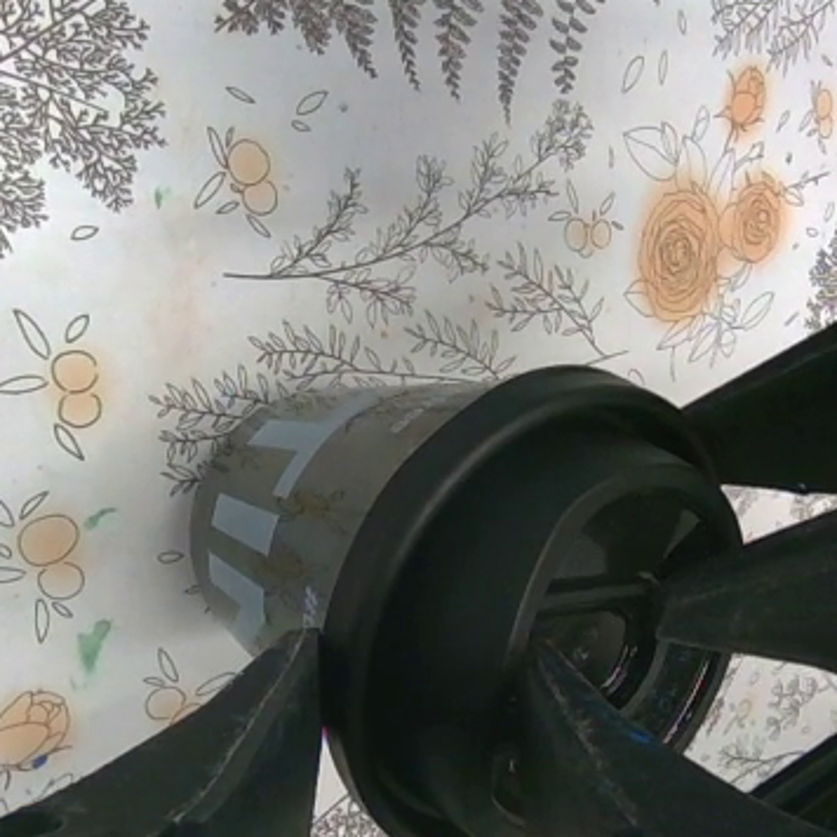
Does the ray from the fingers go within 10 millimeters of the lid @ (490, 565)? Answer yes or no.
No

